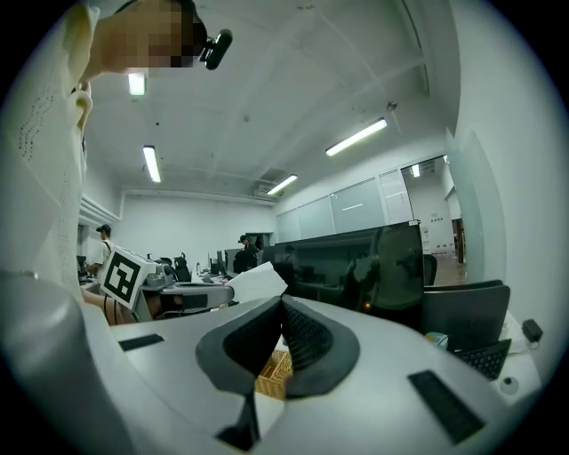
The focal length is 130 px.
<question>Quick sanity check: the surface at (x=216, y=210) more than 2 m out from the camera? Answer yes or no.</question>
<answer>yes</answer>
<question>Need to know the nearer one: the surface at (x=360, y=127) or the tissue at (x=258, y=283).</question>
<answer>the tissue at (x=258, y=283)</answer>
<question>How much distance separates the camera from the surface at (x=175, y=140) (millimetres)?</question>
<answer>roughly 2000 mm</answer>
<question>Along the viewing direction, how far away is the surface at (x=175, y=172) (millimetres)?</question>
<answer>roughly 2915 mm</answer>
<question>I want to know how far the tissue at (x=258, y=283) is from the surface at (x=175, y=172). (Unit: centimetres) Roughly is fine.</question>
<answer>roughly 433 cm</answer>
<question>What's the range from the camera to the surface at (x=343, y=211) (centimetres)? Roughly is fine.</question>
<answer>roughly 290 cm</answer>
